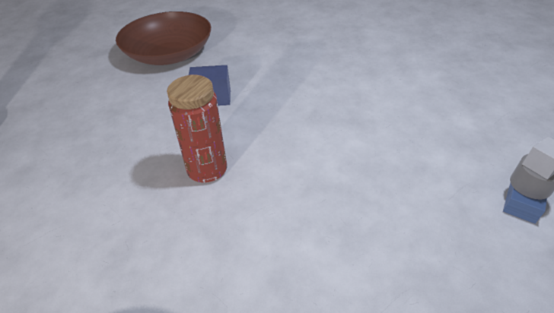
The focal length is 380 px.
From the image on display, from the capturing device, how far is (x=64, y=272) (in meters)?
0.45

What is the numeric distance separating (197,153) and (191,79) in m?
0.10

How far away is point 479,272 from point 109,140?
21.91 inches

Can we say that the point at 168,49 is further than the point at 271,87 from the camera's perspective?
Yes

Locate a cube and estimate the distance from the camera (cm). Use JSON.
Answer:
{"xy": [547, 157], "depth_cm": 44.3}

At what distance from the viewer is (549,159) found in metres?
0.44

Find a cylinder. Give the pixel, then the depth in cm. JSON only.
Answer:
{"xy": [535, 181], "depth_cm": 46.3}

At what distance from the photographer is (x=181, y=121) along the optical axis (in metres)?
0.46

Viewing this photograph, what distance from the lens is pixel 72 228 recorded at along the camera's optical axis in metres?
0.49

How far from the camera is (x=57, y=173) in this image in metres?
0.56

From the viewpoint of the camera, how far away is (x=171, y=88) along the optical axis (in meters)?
0.45

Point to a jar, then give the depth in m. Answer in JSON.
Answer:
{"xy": [198, 127], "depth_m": 0.464}

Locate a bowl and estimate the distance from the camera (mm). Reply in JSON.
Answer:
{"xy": [163, 37], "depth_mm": 843}

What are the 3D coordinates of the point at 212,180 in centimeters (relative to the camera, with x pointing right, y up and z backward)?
(-9.2, -3.4, -53.6)

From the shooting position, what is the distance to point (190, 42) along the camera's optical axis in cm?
82.9

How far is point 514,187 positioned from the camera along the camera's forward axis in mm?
491

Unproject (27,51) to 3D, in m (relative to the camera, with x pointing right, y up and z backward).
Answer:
(-0.564, 0.238, -0.831)

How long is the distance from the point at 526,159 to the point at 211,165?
0.39 m

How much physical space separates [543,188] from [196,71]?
526 millimetres
